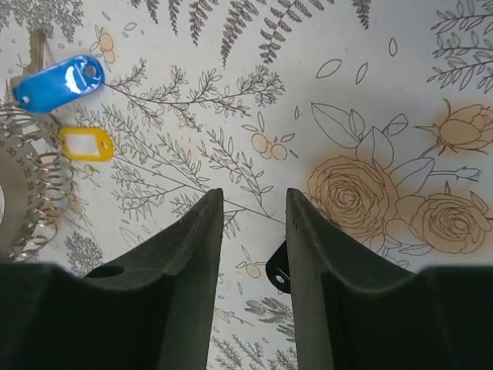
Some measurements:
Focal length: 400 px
If the camera stays put, does the yellow tag at x=82, y=143 need to go right or left to end up horizontally centred? Answer in JSON. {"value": "right"}
In this wrist photo, which way must the blue tag at x=69, y=81 be shifted sideways to sit at the horizontal centre? Answer in JSON. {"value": "right"}
If the gripper fingers can only open to 1 centimeter, is the blue tag at x=69, y=81 narrow enough to fit between them? Answer in JSON. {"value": false}
Which way in the image, up or down, should the robot move the blue tag at x=69, y=81 to put it at the yellow tag at x=82, y=143? Answer in JSON. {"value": "down"}
